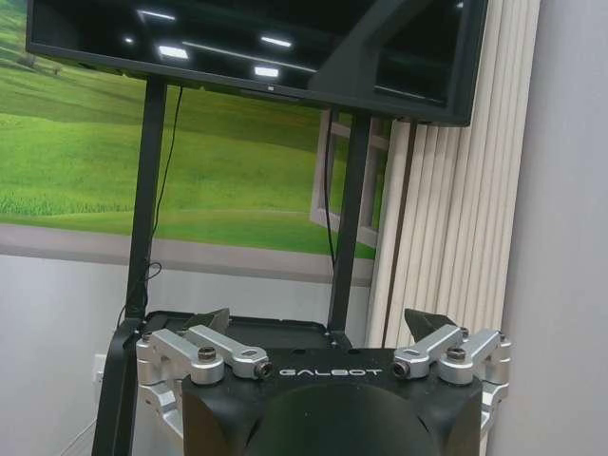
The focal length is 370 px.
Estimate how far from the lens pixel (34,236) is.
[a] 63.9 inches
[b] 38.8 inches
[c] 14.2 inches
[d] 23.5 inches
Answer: [b] 38.8 inches
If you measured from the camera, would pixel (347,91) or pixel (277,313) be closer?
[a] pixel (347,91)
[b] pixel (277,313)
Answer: [a] pixel (347,91)
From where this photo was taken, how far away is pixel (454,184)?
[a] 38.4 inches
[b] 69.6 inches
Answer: [a] 38.4 inches
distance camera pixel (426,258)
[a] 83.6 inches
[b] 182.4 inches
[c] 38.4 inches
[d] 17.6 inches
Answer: [c] 38.4 inches
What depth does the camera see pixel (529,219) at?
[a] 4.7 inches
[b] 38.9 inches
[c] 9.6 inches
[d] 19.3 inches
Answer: [b] 38.9 inches
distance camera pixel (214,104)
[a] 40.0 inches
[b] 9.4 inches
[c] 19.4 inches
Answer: [a] 40.0 inches
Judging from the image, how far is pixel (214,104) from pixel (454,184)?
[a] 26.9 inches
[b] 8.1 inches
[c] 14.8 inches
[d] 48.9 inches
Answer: [a] 26.9 inches
